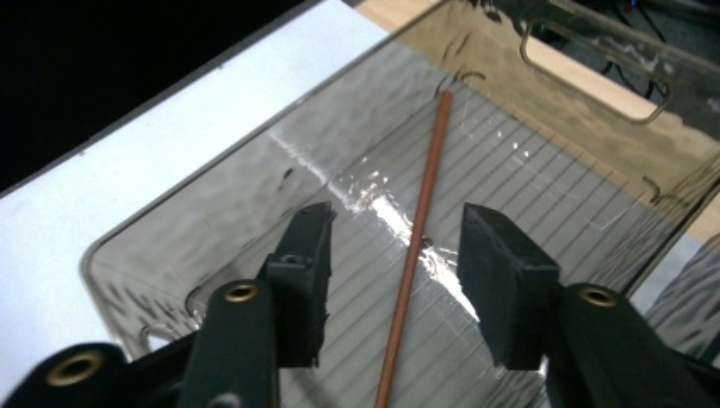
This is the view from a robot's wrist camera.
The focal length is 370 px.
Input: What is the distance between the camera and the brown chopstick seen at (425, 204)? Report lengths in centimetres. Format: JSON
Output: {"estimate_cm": 22.3}
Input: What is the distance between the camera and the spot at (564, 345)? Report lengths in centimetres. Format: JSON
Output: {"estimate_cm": 6.0}
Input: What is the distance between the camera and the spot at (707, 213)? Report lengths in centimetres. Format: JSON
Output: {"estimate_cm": 20.3}
